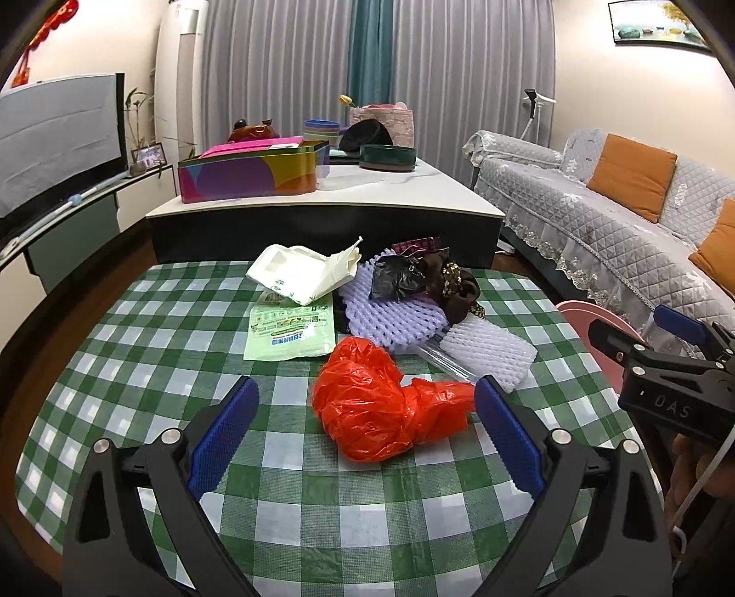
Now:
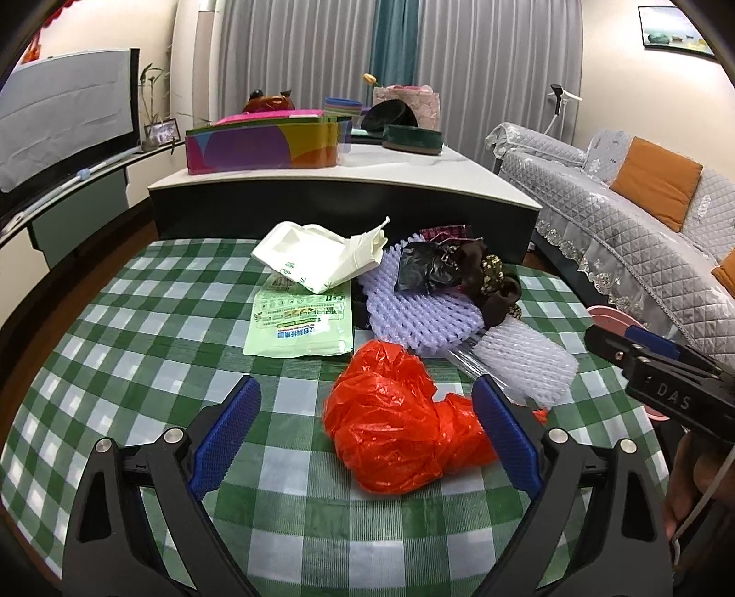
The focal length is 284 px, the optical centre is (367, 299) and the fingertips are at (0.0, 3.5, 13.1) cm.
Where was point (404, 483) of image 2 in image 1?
[380, 450]
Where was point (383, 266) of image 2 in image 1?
[359, 278]
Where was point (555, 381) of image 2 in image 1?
[513, 367]
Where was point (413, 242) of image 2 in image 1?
[384, 256]
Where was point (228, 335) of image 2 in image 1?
[229, 345]
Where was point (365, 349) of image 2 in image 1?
[341, 344]
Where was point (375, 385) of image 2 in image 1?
[349, 369]
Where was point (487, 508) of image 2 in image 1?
[457, 476]
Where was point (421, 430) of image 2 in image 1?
[389, 405]
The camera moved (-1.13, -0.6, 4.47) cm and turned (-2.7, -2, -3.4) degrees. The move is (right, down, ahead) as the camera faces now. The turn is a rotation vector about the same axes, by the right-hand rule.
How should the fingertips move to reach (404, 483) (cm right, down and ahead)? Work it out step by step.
Match in image 1: (380, 450)
Lens distortion: too large to triangulate
Depth by eye ≈ 12.9 cm
Right of the camera ≈ 2.0 cm
Down from the camera ≈ 10.0 cm
Offset = (right, down, depth) - fingertips = (2.0, 10.0, 12.9) - (0.0, 3.5, 13.1) = (2.0, 6.5, -0.2) cm
Would the fingertips close on that exact spot? no
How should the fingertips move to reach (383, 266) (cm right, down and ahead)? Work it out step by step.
Match in image 1: (359, 278)
Lens distortion: small
Without the rotation = (359, 278) rotated by (2.7, 2, 3.4) degrees = (371, 264)
Shift in x = 371 - 383 = -12 px
Pixels from centre = 371 - 367 = 4 px
Depth = (focal length * move right - pixels from centre * move ahead) / shift = (284 * (-1.13) - 4 * 4.47) / (-12) = (-320.92 - 17.88) / (-12) = -338.8 / (-12) = 28.2 cm
Right of the camera = (x - centre x) * depth / focal length = (383 - 367) * 28.2 / 284 = 1.6 cm
Down from the camera = (y - centre y) * depth / focal length = (266 - 299) * 28.2 / 284 = -3.3 cm
Offset = (right, down, depth) - fingertips = (1.6, -3.3, 28.2) - (0.0, 3.5, 13.1) = (1.6, -6.8, 15.1) cm
Would the fingertips close on that exact spot? no
